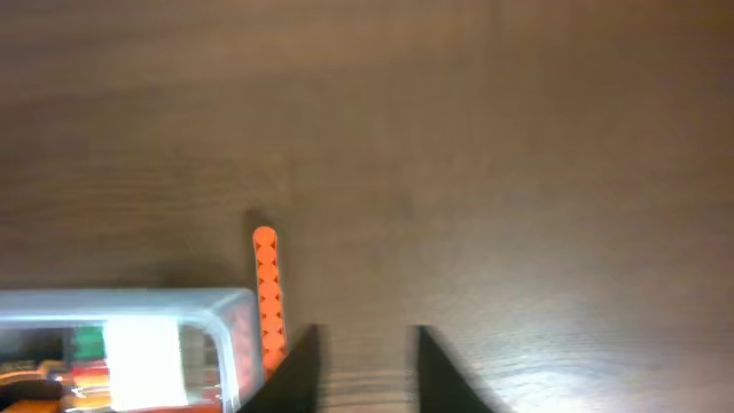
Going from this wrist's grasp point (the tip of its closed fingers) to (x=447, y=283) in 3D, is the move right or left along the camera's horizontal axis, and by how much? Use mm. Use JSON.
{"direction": "right", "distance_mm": 65}

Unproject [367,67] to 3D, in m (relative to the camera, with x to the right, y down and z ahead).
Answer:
(0.003, -0.105, 0.283)

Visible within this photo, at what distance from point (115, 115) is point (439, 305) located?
288 millimetres

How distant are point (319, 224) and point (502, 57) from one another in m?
0.19

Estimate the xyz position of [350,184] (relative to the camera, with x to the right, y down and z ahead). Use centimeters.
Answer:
(-1.0, -1.6, 28.5)

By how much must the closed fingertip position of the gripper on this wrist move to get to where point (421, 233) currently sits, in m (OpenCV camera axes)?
(0.045, -0.013, 0.192)

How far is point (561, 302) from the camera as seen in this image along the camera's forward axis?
290 mm

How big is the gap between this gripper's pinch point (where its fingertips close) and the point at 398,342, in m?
0.21

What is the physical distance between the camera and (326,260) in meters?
0.29

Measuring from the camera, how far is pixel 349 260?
286mm

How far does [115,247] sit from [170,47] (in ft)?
0.52

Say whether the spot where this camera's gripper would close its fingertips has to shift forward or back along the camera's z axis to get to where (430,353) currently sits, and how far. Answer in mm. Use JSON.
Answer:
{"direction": "back", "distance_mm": 18}

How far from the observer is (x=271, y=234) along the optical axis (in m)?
0.28

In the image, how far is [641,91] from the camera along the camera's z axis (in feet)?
0.94

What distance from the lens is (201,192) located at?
283mm

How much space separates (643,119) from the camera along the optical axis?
11.33 inches

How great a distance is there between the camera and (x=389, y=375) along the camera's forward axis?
289mm

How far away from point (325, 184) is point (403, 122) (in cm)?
7.6

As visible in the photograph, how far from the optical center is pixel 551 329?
0.954 ft

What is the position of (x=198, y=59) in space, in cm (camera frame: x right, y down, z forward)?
(-12.5, -11.1, 28.1)

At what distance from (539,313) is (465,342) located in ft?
0.21

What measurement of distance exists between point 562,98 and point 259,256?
10.30 inches
